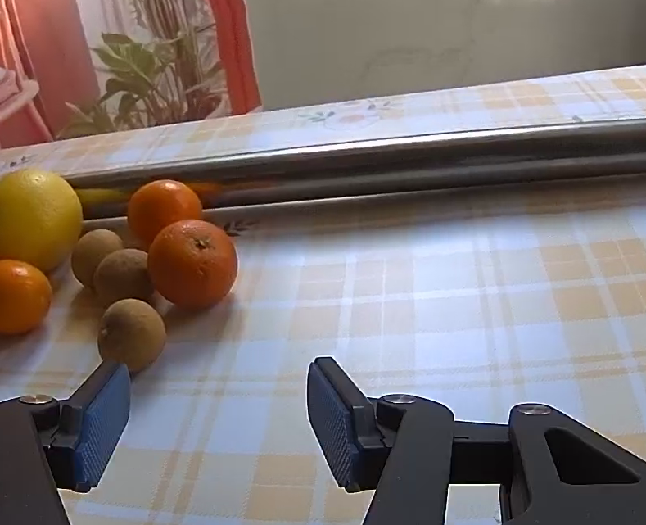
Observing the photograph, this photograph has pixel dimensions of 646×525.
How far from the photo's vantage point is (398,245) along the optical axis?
274 mm

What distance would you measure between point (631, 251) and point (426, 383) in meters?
0.114

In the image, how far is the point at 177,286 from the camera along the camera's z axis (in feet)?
0.792

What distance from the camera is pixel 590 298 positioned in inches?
8.79

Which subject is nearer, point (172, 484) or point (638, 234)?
point (172, 484)

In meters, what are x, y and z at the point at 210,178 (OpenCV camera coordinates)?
(-0.057, -0.043, 0.309)

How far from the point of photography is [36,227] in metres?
0.272

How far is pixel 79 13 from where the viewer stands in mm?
868

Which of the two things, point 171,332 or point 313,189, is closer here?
point 171,332

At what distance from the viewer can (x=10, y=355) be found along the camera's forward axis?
9.68 inches

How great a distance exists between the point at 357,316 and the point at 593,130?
15.3 centimetres

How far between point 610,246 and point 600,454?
193 mm

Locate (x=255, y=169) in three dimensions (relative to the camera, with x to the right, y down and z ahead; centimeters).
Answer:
(-3.4, -4.7, 30.6)

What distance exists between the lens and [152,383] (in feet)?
0.732

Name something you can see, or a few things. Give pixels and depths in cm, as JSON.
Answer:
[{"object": "metal pole", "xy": [328, 164], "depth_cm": 30.0}, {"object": "table", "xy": [533, 311], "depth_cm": 22.4}]

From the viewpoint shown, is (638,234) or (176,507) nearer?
(176,507)

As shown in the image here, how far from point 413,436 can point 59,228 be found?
0.809 feet

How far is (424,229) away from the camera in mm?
280
